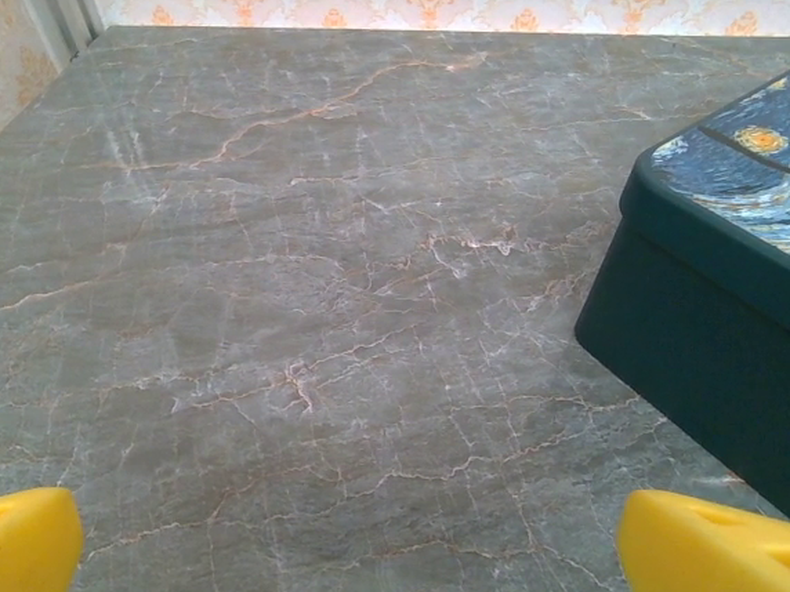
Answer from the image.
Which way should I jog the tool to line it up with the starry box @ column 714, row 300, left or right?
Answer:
Right
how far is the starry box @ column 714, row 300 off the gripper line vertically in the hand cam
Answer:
1.2 cm up
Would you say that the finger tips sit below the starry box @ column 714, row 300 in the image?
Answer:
Yes
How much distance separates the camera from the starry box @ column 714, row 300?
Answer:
14.5 cm
